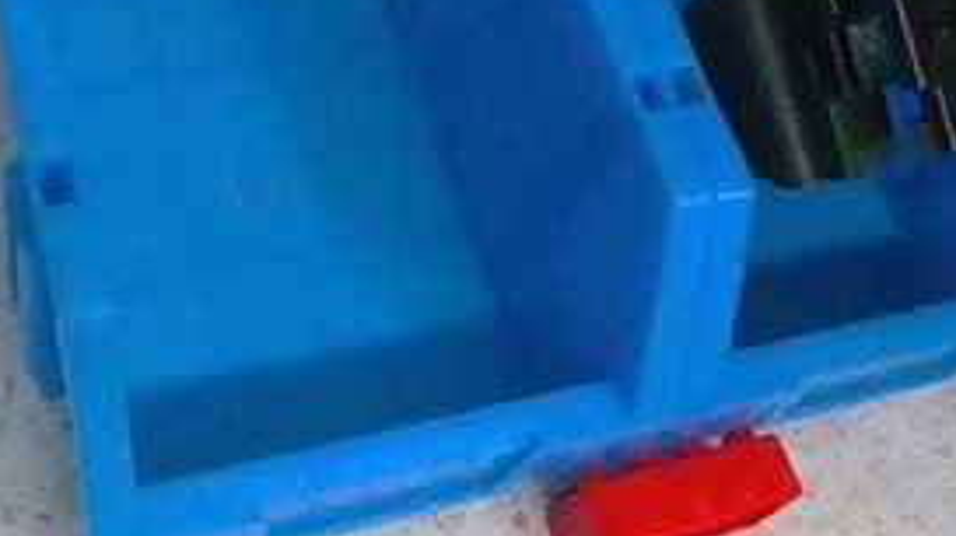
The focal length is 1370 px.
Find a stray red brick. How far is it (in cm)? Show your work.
Position in the image: (674, 499)
Opposite edges: (548, 535), (789, 461)
Apparent size = sqrt((789 - 548)^2 + (535 - 461)^2) = 252 px
Physical size: about 7.1 cm
Depth = focal length * physical size / apparent size = 1370 * 7.1 / 252 = 38.6 cm
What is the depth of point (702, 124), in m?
0.33
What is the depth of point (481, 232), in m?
0.42
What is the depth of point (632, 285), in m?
0.34
